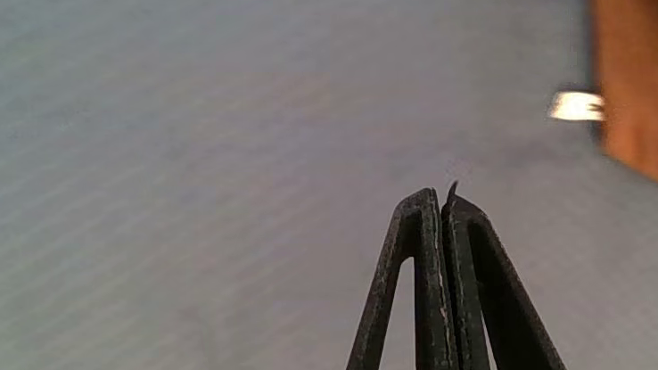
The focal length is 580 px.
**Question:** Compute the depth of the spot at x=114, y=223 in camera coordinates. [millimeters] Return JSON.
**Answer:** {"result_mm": 210}

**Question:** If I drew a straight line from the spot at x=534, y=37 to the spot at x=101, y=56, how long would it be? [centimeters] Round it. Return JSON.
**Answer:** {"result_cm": 17}

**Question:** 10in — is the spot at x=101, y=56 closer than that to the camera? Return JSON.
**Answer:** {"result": true}

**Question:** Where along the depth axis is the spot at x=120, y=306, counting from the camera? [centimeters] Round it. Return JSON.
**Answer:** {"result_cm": 22}

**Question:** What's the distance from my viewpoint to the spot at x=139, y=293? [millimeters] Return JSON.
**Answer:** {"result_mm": 218}

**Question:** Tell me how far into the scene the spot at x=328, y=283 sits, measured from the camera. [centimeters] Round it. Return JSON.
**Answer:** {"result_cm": 24}

